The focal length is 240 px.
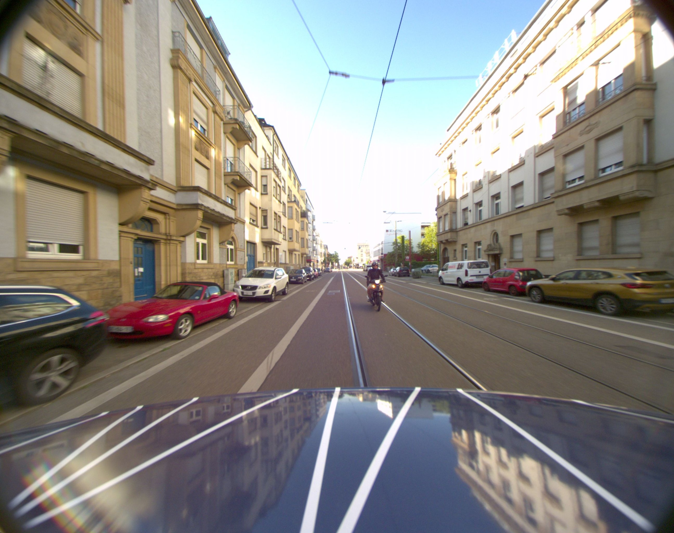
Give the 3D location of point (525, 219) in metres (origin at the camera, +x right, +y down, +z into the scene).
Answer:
(12.69, -3.39, 16.01)

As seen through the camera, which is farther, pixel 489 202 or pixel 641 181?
pixel 489 202

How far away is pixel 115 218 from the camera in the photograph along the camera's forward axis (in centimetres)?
755

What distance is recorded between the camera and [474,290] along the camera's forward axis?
15.9 m

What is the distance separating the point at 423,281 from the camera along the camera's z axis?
24.3 meters

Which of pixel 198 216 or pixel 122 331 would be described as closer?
pixel 122 331

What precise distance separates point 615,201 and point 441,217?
17693 mm

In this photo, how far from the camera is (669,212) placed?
901cm

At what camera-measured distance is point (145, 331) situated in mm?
4797

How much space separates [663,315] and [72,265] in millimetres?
17560

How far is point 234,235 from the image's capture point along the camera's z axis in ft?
54.6

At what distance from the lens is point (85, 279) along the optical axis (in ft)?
21.9

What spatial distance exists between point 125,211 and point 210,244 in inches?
222

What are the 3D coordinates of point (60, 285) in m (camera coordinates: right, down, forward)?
(-7.13, 0.43, 6.09)

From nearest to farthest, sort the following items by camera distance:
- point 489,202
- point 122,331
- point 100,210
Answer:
point 122,331
point 100,210
point 489,202

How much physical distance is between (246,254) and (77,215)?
12016 mm

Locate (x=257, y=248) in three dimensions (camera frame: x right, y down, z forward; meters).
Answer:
(-7.20, -1.87, 21.20)

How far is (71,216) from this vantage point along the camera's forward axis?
6.51 meters

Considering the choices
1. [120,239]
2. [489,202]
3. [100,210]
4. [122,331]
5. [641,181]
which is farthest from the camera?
[489,202]

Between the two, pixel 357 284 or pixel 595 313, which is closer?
pixel 595 313

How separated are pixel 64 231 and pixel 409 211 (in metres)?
70.3

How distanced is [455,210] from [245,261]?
21755 millimetres

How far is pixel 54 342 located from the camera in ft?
9.89
